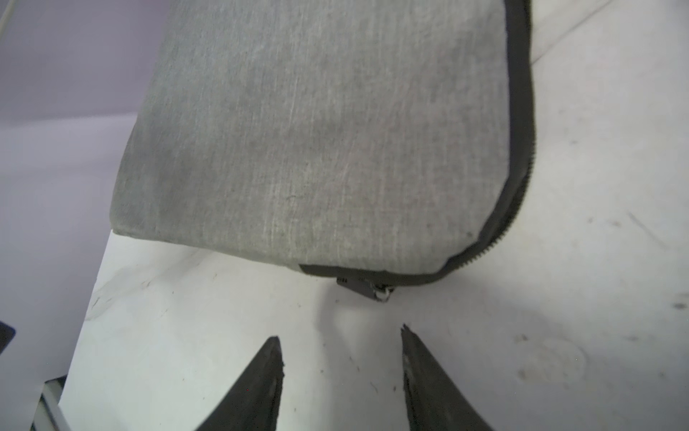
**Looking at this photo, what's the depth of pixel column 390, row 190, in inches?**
3.6in.

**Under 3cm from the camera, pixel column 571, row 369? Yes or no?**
no

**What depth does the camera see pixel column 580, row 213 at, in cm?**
I'd say 8.1cm.

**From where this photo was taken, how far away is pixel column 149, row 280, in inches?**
Somewhere near 8.8in.

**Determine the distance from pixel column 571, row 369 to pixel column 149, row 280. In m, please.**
About 0.289m.

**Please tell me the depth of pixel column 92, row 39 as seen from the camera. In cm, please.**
Approximately 31.2cm.

